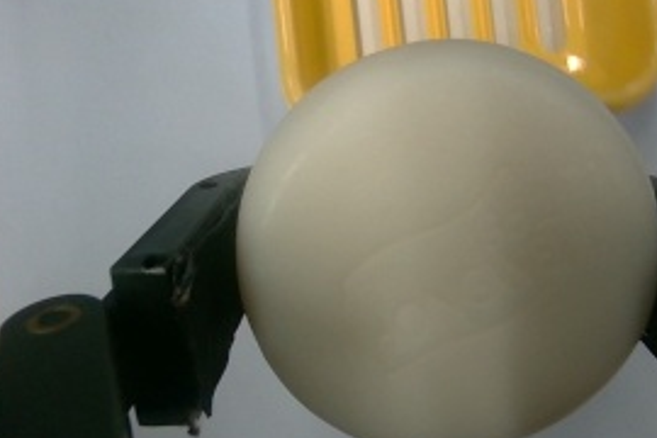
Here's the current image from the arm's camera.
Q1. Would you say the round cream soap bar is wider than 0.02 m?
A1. Yes

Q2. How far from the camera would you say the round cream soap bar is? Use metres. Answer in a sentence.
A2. Seen from the camera, the round cream soap bar lies at a depth of 0.065 m.

